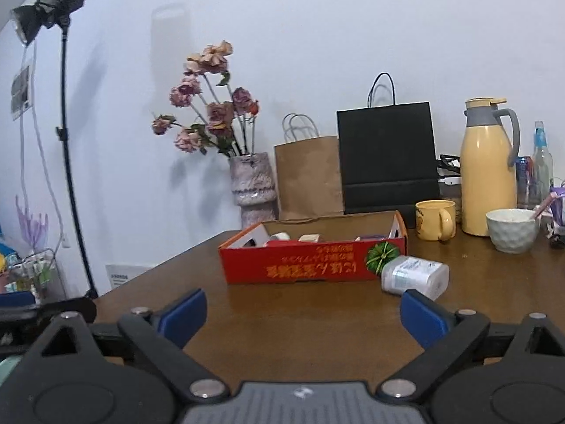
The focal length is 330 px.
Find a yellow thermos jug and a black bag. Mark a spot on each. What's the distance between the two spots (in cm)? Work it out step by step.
Yellow thermos jug: at (490, 167), depth ~ 62.4 cm
Black bag: at (387, 158), depth ~ 81.8 cm
Difference in the image plane ~ 19.5 cm
Depth difference = 81.8 - 62.4 = 19.4 cm
Straight-line distance = sqrt(difference in the image plane**2 + depth difference**2) = sqrt(19.5**2 + 19.4**2) = 27.5 cm
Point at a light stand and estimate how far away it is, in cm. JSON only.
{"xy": [65, 135], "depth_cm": 86.1}
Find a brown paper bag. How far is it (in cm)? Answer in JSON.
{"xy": [308, 176], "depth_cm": 93.7}
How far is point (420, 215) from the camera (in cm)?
71.1
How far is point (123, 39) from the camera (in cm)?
110.9
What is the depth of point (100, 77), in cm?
118.5
